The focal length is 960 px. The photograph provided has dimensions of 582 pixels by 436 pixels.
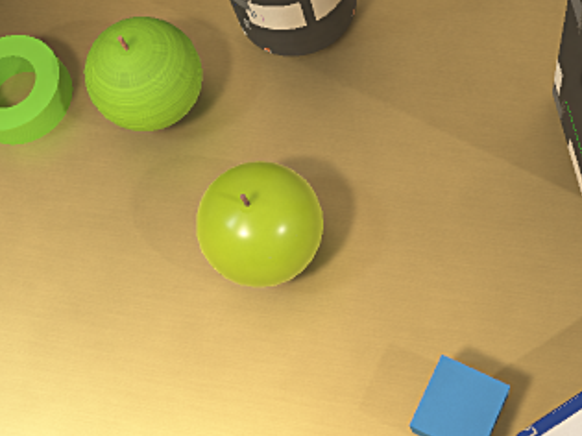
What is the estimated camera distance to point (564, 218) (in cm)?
47.0

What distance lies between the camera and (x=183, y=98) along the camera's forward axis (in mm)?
493

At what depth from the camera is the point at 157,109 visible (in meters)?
0.488

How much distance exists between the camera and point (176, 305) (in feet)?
1.611

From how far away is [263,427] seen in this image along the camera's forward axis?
463 millimetres
